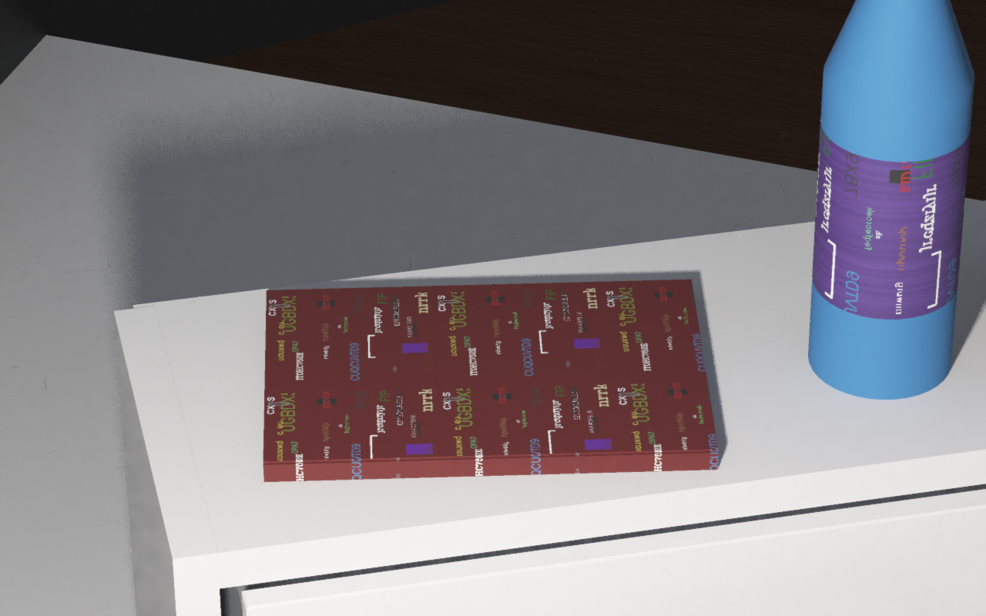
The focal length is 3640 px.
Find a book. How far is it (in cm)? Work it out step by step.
Location: (485, 381)
Edges: (264, 386), (706, 374)
Apparent size = sqrt((706 - 264)^2 + (386 - 374)^2) = 442 px
Physical size: about 18.2 cm
Distance from the camera = focal length * physical size / apparent size = 3640 * 18.2 / 442 = 149.9 cm
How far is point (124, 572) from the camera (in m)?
1.878
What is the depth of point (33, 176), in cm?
220.1
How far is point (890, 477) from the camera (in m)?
1.470
